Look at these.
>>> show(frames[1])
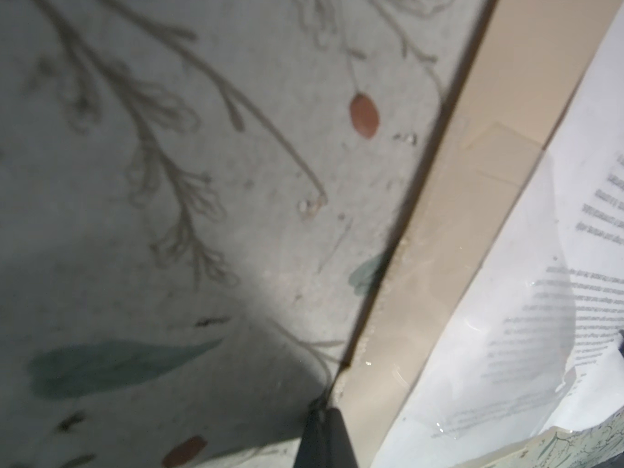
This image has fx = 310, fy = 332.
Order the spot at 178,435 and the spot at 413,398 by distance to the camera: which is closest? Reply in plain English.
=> The spot at 178,435 is closer.
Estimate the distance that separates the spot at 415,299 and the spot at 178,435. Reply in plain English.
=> Straight line: 69 millimetres.
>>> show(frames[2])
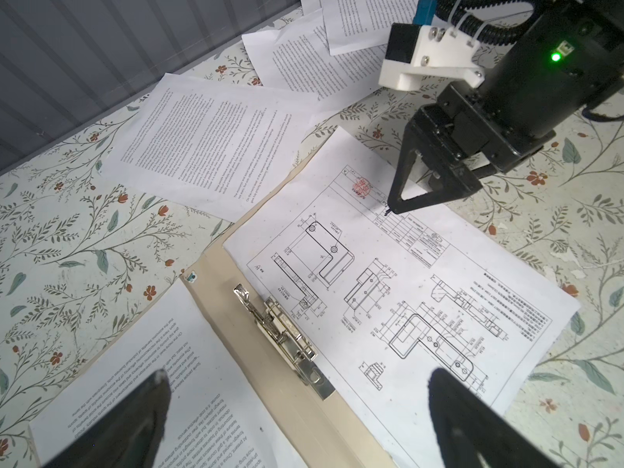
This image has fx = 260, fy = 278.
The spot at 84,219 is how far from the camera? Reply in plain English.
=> Approximately 363 millimetres.
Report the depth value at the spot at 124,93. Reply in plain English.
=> The camera is 471 millimetres from the spot at 124,93.
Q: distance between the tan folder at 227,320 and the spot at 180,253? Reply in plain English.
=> Straight line: 107 millimetres.
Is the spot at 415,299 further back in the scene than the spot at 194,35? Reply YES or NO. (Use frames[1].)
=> YES
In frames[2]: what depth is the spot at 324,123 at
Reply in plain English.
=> 370 millimetres, roughly.
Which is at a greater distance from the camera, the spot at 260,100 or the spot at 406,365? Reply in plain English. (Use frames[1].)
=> The spot at 406,365, by depth.
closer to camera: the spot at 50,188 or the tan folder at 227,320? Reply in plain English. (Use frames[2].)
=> The tan folder at 227,320 is closest.
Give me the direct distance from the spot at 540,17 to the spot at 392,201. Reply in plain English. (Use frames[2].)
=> Around 144 millimetres.
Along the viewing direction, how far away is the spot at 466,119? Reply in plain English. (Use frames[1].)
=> Estimated at 68 millimetres.
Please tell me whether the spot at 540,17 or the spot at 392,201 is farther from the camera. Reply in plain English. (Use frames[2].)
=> the spot at 392,201
